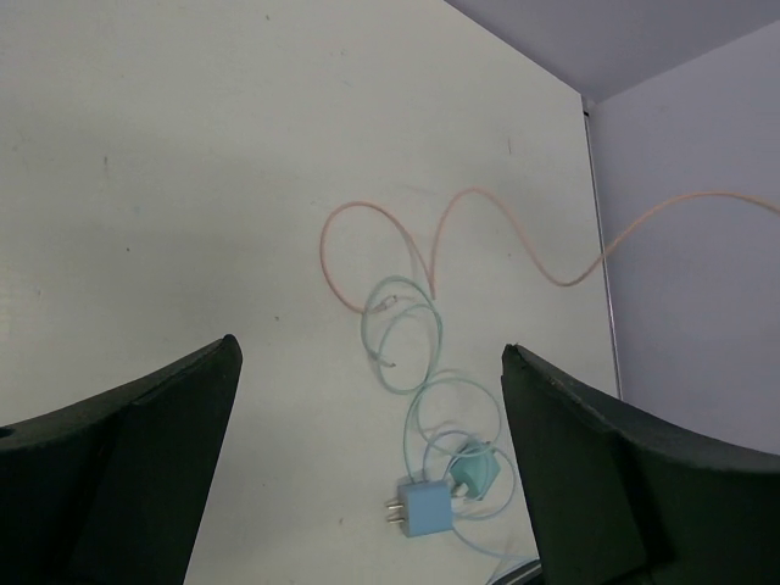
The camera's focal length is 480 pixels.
Input: How wide is the plug at (423,506), for grasping purposes?
Output: 2 inches.
Input: What is the depth value of the plug at (423,506)?
Output: 17 inches.
